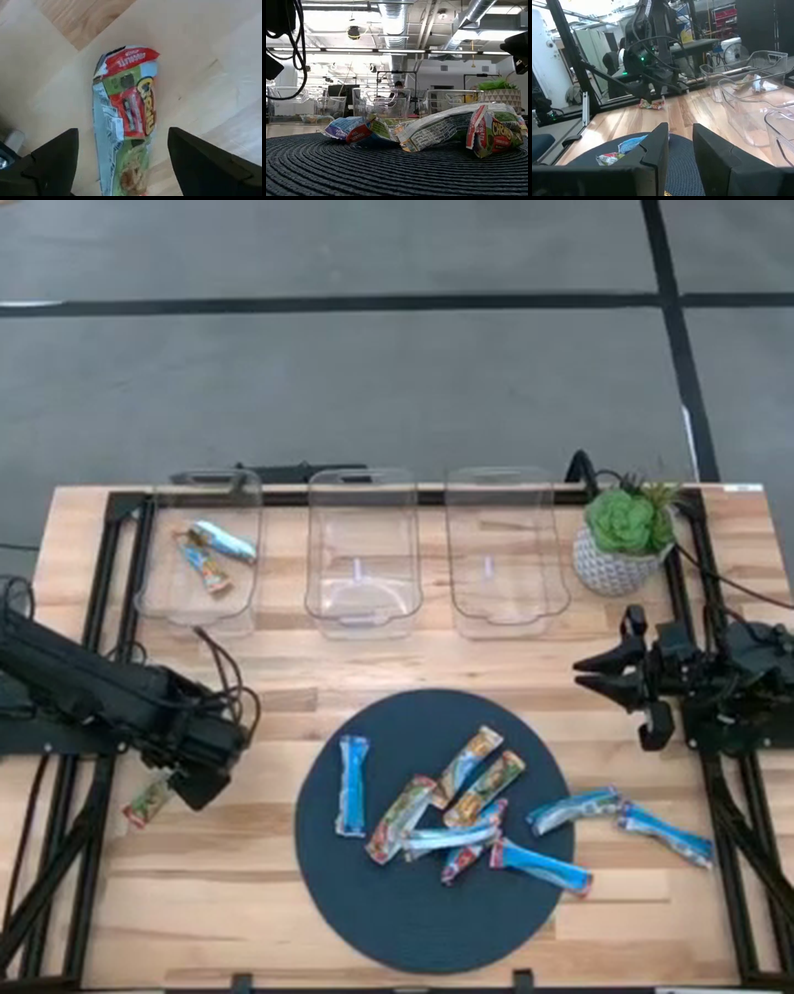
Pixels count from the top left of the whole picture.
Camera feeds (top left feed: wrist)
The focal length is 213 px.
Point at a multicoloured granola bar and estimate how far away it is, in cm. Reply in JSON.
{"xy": [125, 127], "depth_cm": 11.8}
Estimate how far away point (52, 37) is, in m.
0.117
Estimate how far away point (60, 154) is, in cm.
7.6
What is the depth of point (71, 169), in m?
0.091
